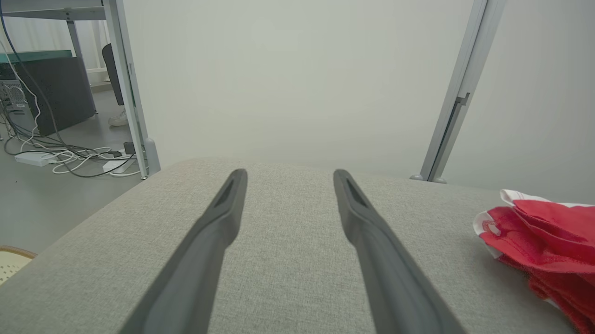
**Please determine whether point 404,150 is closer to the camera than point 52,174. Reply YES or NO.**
YES.

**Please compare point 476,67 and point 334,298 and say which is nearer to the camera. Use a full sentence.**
Of point 476,67 and point 334,298, the camera is closer to point 334,298.

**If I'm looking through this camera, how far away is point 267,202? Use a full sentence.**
In this image, the depth of point 267,202 is roughly 33.9cm.

